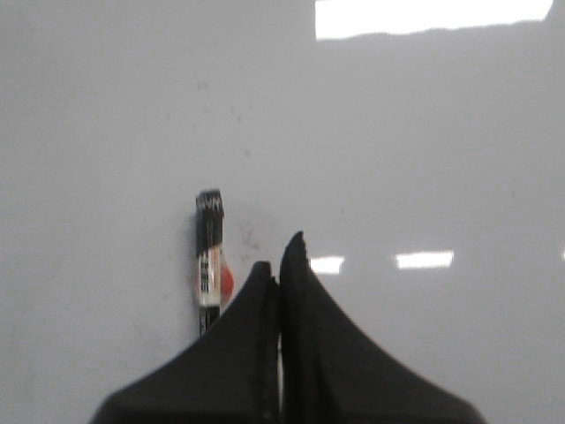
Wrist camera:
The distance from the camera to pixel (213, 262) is 12.2 inches.
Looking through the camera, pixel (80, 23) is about 15.1 inches away.
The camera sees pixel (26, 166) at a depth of 13.9 inches.
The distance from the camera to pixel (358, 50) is 15.2 inches.
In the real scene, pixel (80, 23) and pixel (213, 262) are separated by 9.7 inches, point to point.
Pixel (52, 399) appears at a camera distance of 12.1 inches.
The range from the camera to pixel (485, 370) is 12.7 inches.
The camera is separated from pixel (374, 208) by 13.9 inches.
